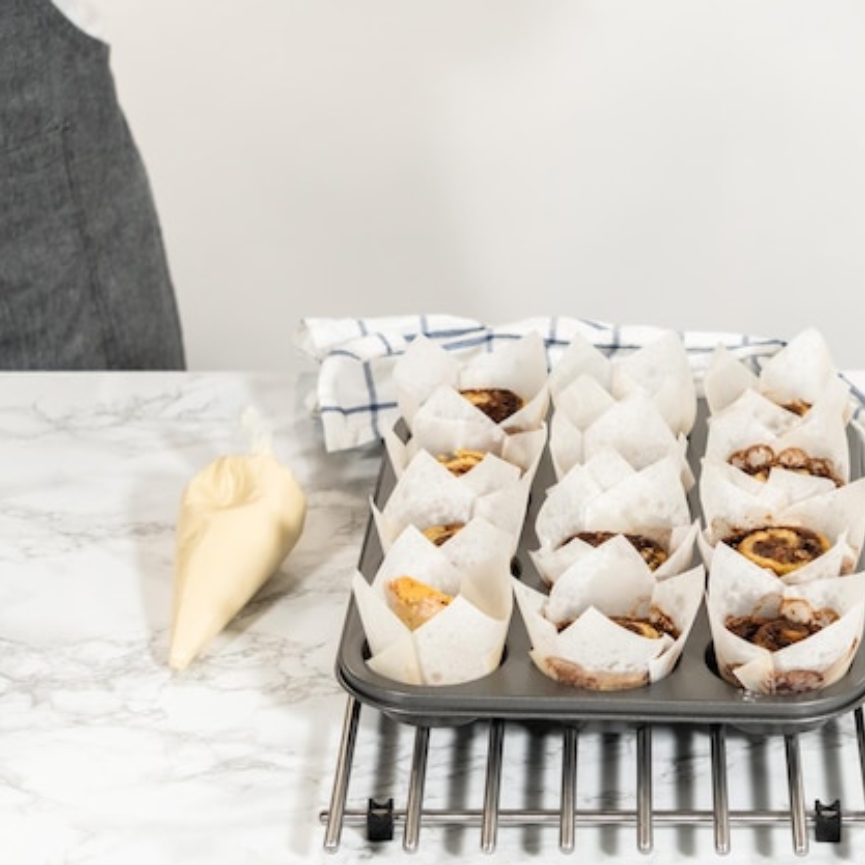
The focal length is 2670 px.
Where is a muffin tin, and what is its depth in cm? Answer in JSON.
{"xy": [594, 706], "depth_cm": 131.6}
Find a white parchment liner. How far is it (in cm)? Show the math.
Location: (596, 631)
Edges: (532, 637), (700, 600)
Apparent size = √((700 − 532)² + (637 − 600)²) = 172 px
Physical size ≈ 8.6 cm
Distance = focal length × physical size / apparent size = 2670 × 8.6 / 172 = 133.5 cm
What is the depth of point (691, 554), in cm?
142.3
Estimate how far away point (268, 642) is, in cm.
148.6
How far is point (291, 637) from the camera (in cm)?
149.0
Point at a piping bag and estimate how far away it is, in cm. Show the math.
Location: (229, 542)
Edges: (175, 668), (268, 438)
Apparent size = √((268 − 175)² + (668 − 438)²) = 248 px
Physical size ≈ 13.8 cm
Distance = focal length × physical size / apparent size = 2670 × 13.8 / 248 = 148.6 cm
